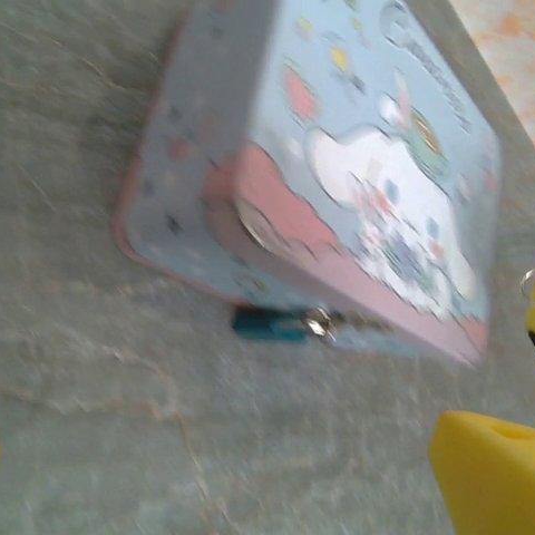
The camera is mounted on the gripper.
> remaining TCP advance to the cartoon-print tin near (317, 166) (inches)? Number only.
2.6
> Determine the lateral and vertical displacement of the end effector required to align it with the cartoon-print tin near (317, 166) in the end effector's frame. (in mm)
right: 32, then up: 42
